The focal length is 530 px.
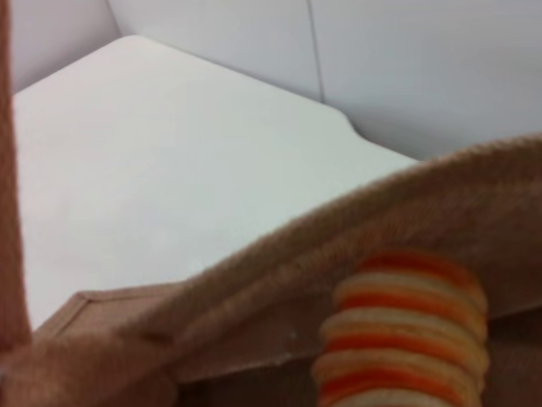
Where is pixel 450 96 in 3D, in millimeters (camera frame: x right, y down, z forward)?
(132, -79, 391)

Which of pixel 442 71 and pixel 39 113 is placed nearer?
pixel 442 71

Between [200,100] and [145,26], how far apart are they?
0.19 meters

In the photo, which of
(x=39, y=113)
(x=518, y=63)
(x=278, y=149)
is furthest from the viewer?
(x=39, y=113)

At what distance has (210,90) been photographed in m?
0.57

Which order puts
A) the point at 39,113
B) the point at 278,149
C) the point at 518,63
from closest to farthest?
the point at 518,63 < the point at 278,149 < the point at 39,113

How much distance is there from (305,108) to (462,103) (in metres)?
0.16

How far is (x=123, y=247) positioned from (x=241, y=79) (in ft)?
0.80

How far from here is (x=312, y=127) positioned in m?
0.48

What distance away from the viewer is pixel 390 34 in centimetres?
39.8

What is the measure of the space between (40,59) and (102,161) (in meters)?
0.26

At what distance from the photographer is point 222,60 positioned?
59.8 centimetres

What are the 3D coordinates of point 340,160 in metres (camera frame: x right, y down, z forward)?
(0.057, -0.035, 0.435)

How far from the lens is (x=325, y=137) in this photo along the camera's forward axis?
1.514 feet

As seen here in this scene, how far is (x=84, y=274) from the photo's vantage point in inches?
15.72

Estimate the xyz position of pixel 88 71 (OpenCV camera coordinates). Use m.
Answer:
(-0.224, -0.163, 0.659)

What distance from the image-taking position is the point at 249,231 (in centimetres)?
39.6

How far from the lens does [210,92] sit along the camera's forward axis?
56.3cm

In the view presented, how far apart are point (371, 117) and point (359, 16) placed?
0.293 feet

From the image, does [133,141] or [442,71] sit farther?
[133,141]

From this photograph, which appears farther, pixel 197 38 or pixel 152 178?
pixel 197 38

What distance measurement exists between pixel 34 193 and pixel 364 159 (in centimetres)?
29.7

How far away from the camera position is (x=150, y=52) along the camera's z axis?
67.5 cm
